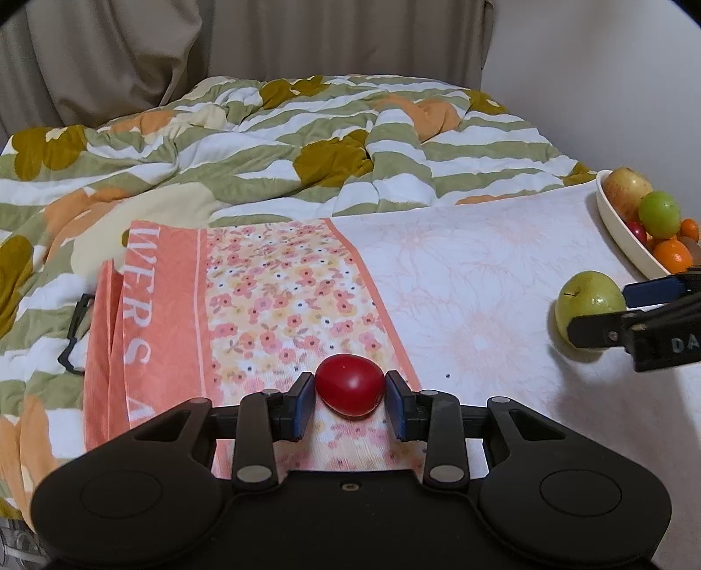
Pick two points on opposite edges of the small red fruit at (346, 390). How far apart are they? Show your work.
Real span: about 2.9 cm
Edge pixels: (339, 413), (358, 356)
Span in the image = sqrt((358 - 339)^2 + (413 - 356)^2) = 60 px
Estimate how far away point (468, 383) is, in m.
0.176
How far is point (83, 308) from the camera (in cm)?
39.5
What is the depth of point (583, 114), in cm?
71.1
